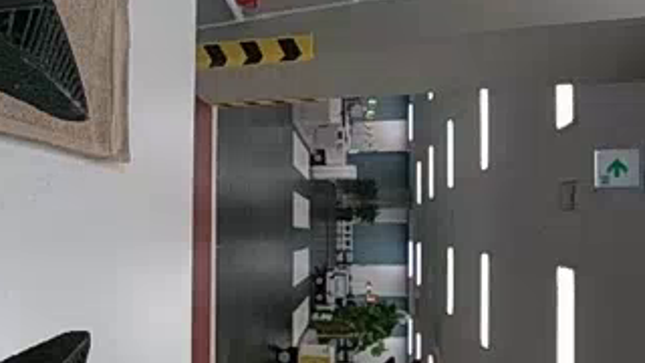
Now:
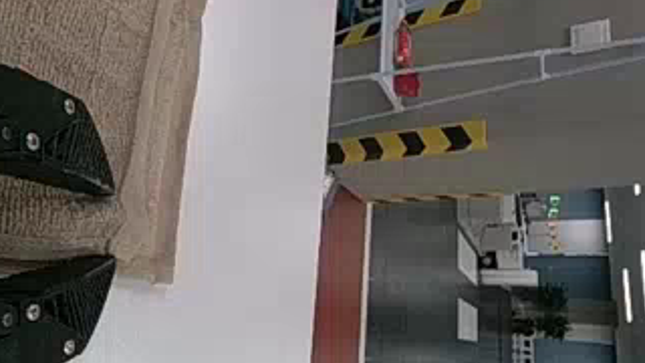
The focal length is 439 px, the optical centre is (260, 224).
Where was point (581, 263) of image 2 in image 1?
[389, 158]
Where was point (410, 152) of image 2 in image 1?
[250, 60]
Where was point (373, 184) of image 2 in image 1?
[218, 89]
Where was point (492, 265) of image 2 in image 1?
[322, 161]
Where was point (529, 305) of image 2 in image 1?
[350, 195]
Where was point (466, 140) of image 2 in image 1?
[297, 51]
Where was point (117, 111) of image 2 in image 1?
[98, 70]
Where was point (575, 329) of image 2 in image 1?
[382, 213]
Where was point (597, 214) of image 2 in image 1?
[403, 115]
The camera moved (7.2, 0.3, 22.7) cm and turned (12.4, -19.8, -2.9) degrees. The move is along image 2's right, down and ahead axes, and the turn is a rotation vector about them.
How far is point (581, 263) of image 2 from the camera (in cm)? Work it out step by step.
In image 1: (389, 158)
Lens distortion: small
Without the rotation = (389, 158) rotated by (-12.4, 19.8, 2.9) degrees = (581, 263)
Parallax in x = 581 - 581 = 0 px, too small to triangulate
Estimated depth ~ 1088.8 cm
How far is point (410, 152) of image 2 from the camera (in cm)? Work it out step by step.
In image 1: (250, 60)
Lens distortion: small
Without the rotation = (250, 60) rotated by (-12.4, 19.8, 2.9) degrees = (410, 160)
Parallax in y = 160 - 152 = 8 px, too small to triangulate
Estimated depth ~ 199.2 cm
